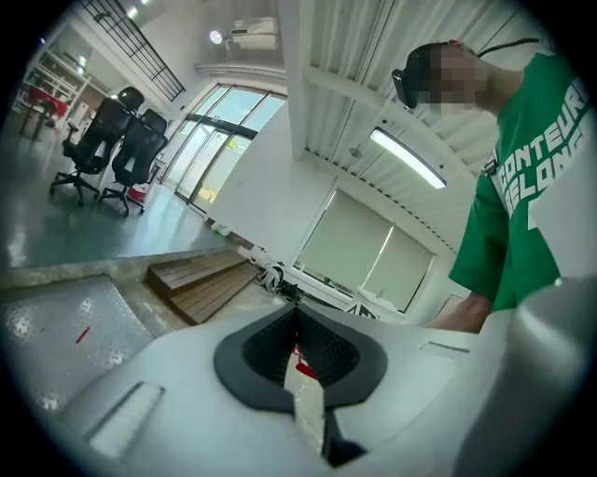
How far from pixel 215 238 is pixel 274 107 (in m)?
4.12

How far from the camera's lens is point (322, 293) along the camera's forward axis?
119.76 inches

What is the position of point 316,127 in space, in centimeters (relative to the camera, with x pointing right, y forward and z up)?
(32.5, 213.4, 186.4)

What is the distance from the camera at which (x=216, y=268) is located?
1.65 m

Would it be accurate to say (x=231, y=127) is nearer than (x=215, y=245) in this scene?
No

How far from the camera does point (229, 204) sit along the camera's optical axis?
3.09 m

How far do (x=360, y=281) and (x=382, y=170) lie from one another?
8.381 feet

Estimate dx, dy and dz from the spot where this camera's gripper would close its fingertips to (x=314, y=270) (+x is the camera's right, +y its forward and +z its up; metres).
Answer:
(0.379, 3.102, -0.832)

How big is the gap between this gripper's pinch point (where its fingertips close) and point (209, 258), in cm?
211.2

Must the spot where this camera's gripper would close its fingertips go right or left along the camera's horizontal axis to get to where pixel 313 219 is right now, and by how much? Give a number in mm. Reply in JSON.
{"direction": "right", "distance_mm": 336}

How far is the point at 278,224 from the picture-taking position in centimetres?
307.9

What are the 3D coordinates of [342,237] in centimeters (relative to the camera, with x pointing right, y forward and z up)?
(104.2, 321.0, -10.0)

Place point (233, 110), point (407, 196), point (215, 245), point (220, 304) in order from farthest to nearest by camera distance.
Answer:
point (233, 110) > point (407, 196) > point (215, 245) > point (220, 304)

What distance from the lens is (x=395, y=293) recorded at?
3.18 metres

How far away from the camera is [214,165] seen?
135.52 inches

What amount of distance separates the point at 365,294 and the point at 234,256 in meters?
2.42

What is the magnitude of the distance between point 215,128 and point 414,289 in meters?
7.66

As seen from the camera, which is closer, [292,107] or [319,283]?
[292,107]

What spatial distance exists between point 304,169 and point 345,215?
4.742 feet

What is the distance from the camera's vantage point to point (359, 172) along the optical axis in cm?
276.9

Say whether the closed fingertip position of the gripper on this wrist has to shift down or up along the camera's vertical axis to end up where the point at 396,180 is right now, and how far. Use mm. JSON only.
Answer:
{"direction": "up", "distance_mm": 1044}

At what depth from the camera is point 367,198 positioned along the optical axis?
306.7 centimetres

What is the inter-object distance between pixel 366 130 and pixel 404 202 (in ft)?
6.34

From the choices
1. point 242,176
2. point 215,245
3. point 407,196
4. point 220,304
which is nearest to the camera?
point 220,304

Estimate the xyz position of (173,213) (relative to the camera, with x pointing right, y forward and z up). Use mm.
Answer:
(-2335, 2139, 358)

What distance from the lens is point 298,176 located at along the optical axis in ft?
10.11
